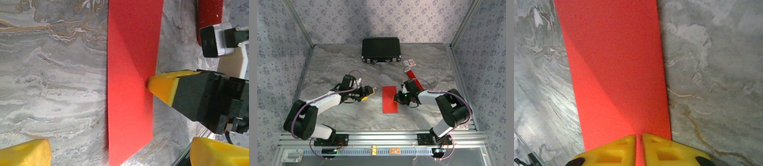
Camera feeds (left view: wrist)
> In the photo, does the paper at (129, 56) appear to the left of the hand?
No
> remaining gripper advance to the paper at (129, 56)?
About 5.2 in
